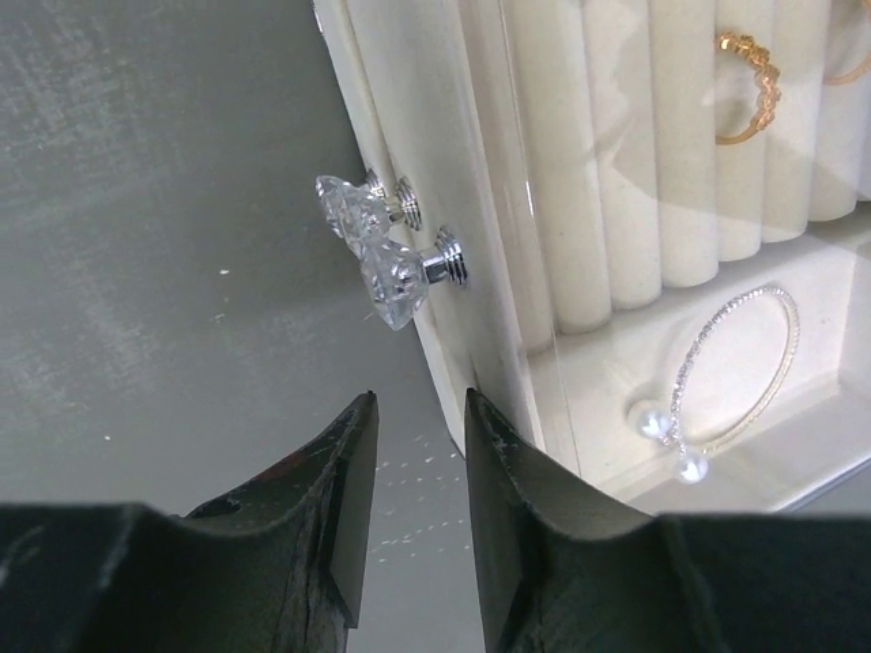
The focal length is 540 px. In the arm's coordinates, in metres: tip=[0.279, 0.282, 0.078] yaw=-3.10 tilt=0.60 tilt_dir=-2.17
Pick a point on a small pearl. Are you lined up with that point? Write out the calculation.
Small pearl: at (694, 465)
Spot straight below the gripper: (362, 324)
Gap right in the picture ~ 0.084 m
Gap up in the picture ~ -0.028 m
Picture right, in the arm's axes = (cos(yaw), sin(yaw)) = (cos(-3.10), sin(-3.10)) = (-0.999, -0.042)
Picture up, in the arm's axes = (-sin(yaw), cos(yaw)) = (0.042, -0.999)
Move = gap right * picture right + gap up * picture up = 0.084 * (-0.999, -0.042) + (-0.028) * (0.042, -0.999) = (-0.085, 0.024) m
New position = tip + move = (0.279, 0.282) + (-0.085, 0.024) = (0.194, 0.306) m
Length of the move = sqrt((-0.085)**2 + 0.024**2) = 0.088 m
Lined up (within 0.02 m)? 0.088 >= 0.02, so no
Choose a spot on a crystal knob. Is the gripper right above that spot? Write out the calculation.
Crystal knob: at (398, 272)
Spot straight below the gripper: (362, 324)
Gap right in the picture ~ -0.010 m (measured in the arm's xy plane; from this camera angle, the point appears right of the landing spot)
Gap up in the picture ~ 0.042 m
Picture right, in the arm's axes = (cos(yaw), sin(yaw)) = (cos(-3.10), sin(-3.10)) = (-0.999, -0.042)
Picture up, in the arm's axes = (-sin(yaw), cos(yaw)) = (0.042, -0.999)
Move = gap right * picture right + gap up * picture up = -0.010 * (-0.999, -0.042) + 0.042 * (0.042, -0.999) = (0.012, -0.042) m
New position = tip + move = (0.279, 0.282) + (0.012, -0.042) = (0.291, 0.240) m
Length of the move = sqrt(0.012**2 + (-0.042)**2) = 0.044 m
Lined up (within 0.02 m)? 0.044 >= 0.02, so no
